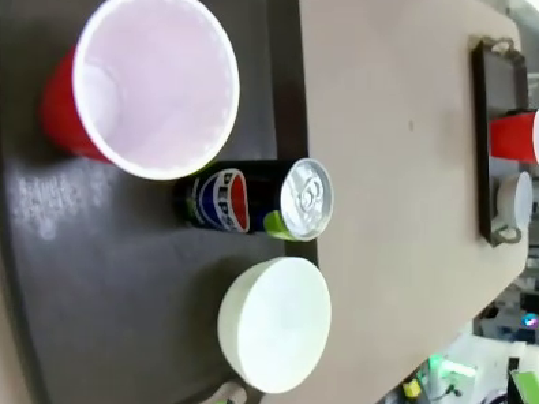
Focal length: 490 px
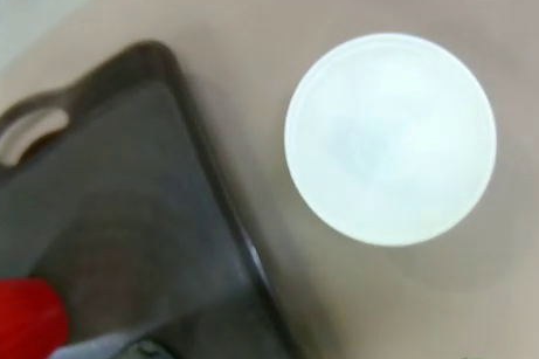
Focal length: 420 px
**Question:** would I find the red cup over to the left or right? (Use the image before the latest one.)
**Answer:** Right

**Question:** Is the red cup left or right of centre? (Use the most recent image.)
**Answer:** Left

